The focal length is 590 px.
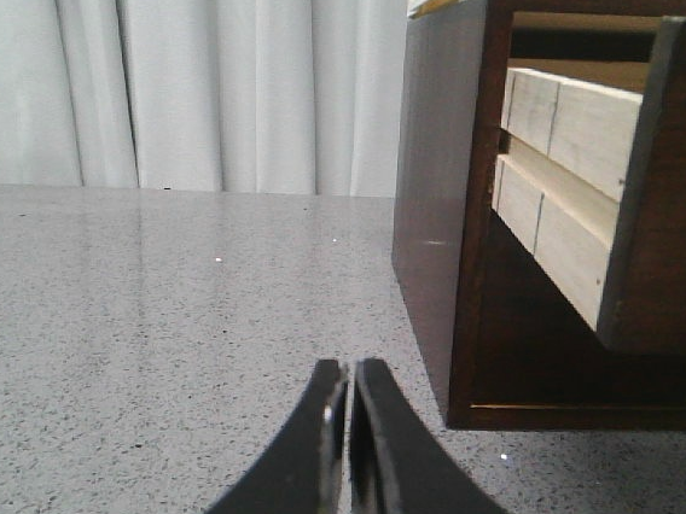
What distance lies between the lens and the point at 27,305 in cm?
42.7

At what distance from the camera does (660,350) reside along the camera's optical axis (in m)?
0.149

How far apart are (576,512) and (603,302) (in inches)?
5.48

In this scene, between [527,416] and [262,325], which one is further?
[262,325]

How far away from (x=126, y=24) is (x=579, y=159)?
668 mm

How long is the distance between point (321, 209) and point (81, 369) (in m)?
0.396

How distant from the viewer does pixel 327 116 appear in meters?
0.752

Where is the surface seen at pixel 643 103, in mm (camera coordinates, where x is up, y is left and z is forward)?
(35, -69, 135)

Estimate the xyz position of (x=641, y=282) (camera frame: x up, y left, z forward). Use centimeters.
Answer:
(-0.6, -7.2, 14.3)

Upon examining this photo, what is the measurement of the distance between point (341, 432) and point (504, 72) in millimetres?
201

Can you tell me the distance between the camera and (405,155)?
46.1cm

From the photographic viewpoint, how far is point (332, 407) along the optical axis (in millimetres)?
92

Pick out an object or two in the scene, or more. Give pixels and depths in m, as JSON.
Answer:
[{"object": "drawer", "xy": [605, 149], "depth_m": 0.154}]

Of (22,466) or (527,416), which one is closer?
(22,466)

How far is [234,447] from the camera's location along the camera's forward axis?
286 mm

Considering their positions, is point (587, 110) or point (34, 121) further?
point (34, 121)

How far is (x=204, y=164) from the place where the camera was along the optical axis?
2.482 feet

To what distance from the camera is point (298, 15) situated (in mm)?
692
